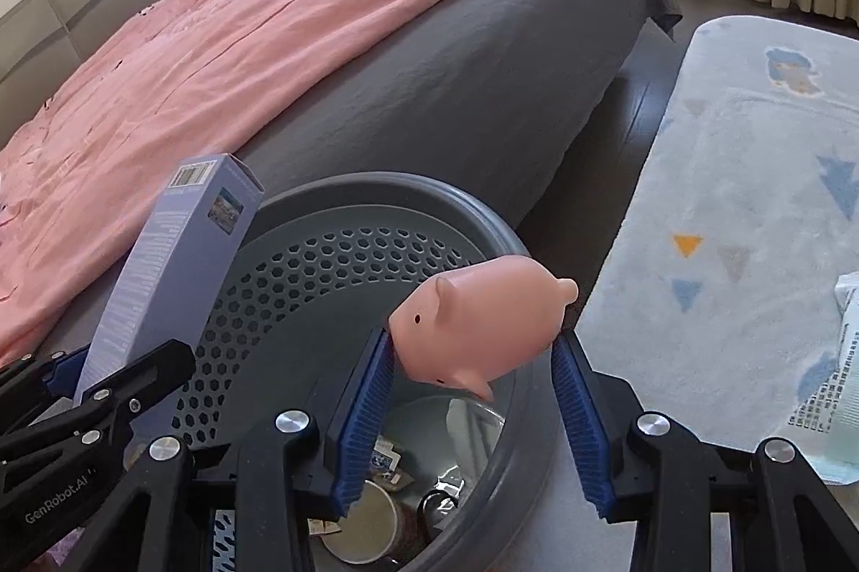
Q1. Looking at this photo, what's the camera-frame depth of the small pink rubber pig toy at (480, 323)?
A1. 10.7 centimetres

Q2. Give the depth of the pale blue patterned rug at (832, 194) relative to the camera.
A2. 19.4 centimetres

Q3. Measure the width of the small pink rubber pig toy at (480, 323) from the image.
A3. 3.2 centimetres

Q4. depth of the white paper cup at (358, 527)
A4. 27.7 centimetres

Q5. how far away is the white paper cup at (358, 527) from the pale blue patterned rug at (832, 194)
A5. 40.0 centimetres

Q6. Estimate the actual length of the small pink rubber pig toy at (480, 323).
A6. 4.6 centimetres

